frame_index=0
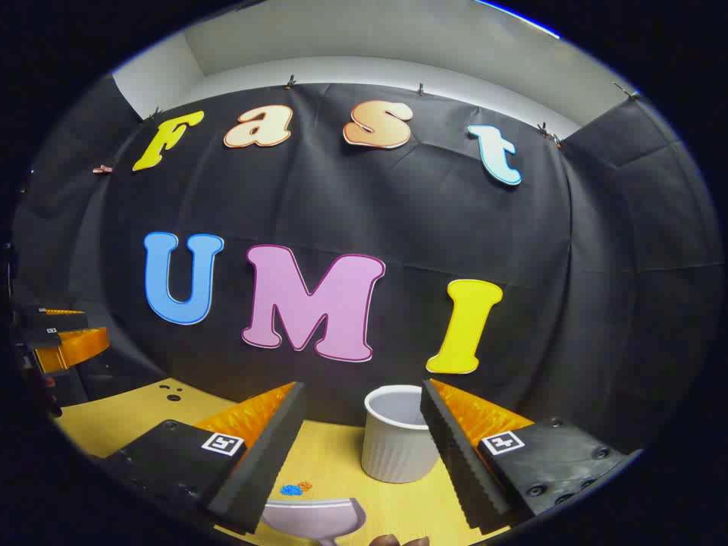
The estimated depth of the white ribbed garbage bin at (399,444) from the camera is 0.333m.
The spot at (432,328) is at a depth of 0.581m.
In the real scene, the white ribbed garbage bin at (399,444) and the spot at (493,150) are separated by 0.901m, point to point.
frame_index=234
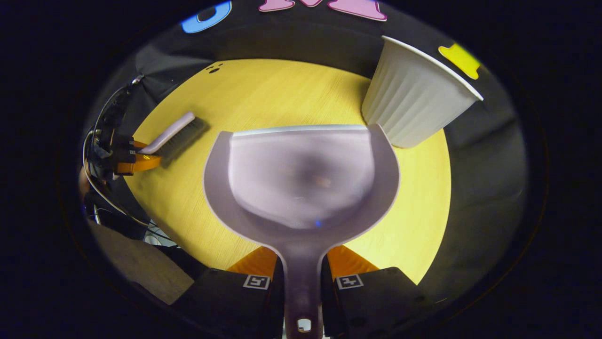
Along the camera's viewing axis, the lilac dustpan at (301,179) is 0.166m out.
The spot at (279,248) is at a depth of 0.111m.
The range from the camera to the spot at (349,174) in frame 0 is 0.573m.
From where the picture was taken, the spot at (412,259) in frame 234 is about 0.158m away.
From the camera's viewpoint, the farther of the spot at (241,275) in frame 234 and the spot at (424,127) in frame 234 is the spot at (424,127) in frame 234.
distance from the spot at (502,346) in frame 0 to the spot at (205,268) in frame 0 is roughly 0.857m
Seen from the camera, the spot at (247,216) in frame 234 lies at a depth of 0.150m.
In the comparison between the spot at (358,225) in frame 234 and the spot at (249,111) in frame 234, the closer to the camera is the spot at (358,225) in frame 234.
